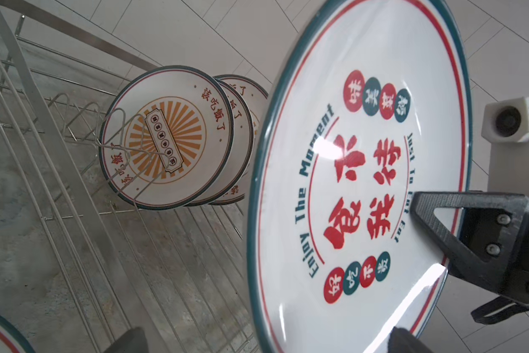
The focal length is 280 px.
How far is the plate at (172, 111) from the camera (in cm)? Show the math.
Physical size ≈ 18.0 cm
Opposite edges: (141, 207), (192, 67)
Size in pixels = √((192 − 141)² + (207 − 67)²) = 149 px
Distance = focal length × physical size ÷ size in pixels = 280 × 18.0 ÷ 149 = 33.8 cm
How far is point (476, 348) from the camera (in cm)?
61.2
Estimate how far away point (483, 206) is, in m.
0.197
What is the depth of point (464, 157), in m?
0.211
